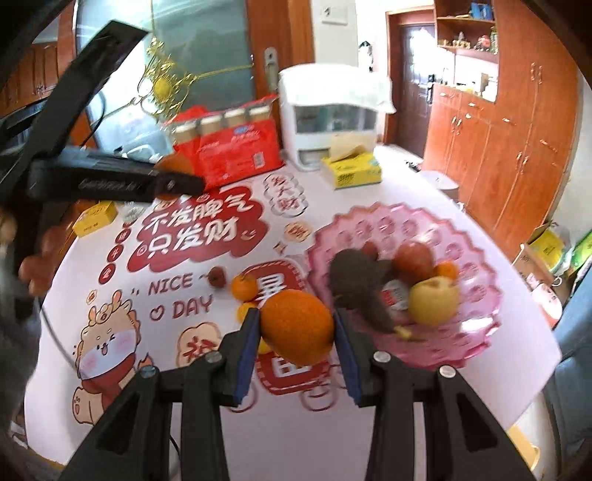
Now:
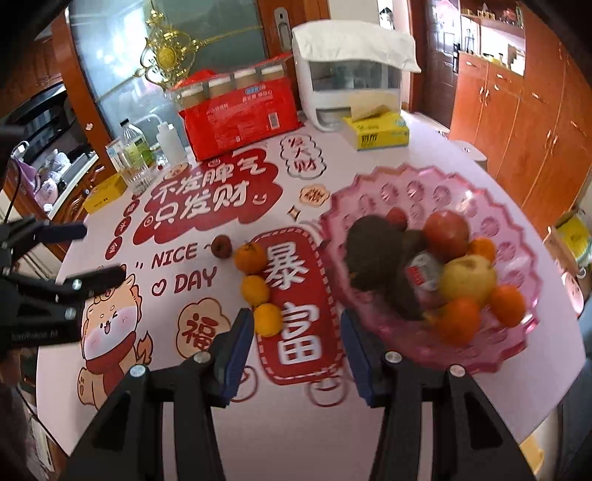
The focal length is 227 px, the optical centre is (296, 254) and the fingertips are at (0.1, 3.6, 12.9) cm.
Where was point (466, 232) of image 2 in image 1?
[431, 258]
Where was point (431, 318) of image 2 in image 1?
[403, 331]
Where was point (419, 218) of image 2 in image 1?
[389, 249]
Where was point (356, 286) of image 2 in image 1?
[339, 307]
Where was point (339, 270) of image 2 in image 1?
[323, 295]
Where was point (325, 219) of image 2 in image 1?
[310, 253]
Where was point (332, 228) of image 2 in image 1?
[316, 260]
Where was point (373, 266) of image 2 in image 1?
[352, 290]
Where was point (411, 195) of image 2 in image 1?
[383, 229]
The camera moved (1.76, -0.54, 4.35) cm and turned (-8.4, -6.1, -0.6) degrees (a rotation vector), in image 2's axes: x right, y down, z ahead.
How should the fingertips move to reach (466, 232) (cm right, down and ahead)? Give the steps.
Same point in image 1: (431, 258)
Lens distortion: too large to triangulate
Depth by eye ~ 20.7 cm
Right of the camera ~ 19.6 cm
Down from the camera ~ -2.6 cm
From the fingertips = (right, down, depth) - fingertips = (19.6, -2.6, 20.7) - (0.1, 3.6, 12.9) = (19.5, -6.2, 7.8) cm
Is that point where the fingertips would close? no
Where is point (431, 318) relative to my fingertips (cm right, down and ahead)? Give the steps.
Same point in image 1: (403, 331)
Lens distortion: too large to triangulate
Depth by eye ~ 18.8 cm
Right of the camera ~ 13.2 cm
Down from the camera ~ 6.2 cm
From the fingertips = (right, down, depth) - fingertips = (13.2, 6.2, 18.8) - (0.1, 3.6, 12.9) = (13.1, 2.6, 5.9) cm
Is that point where the fingertips would close? no
